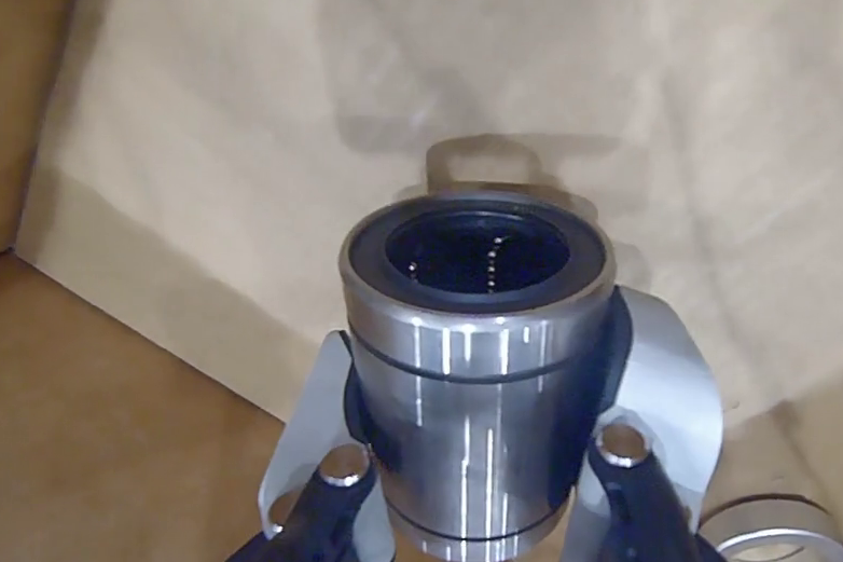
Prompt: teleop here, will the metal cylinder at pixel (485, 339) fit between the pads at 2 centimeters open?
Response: no

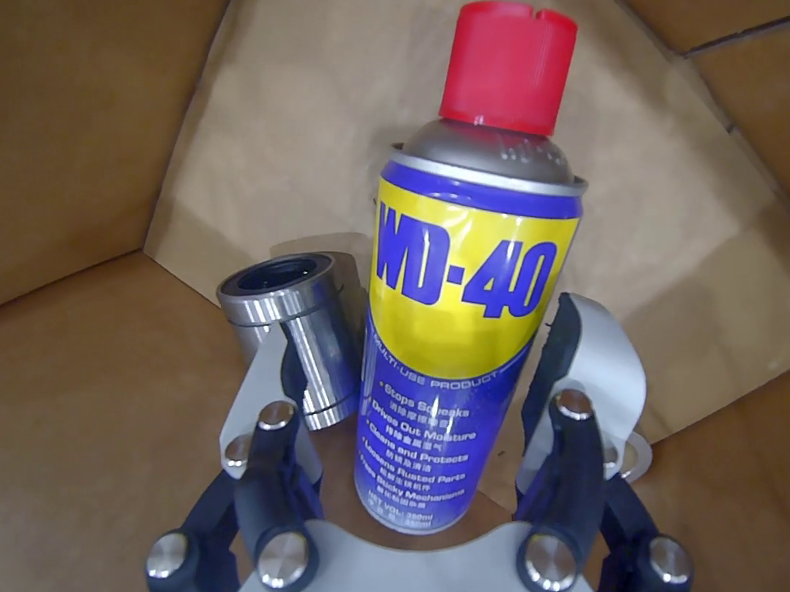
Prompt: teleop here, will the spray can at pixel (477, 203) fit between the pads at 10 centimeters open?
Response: yes

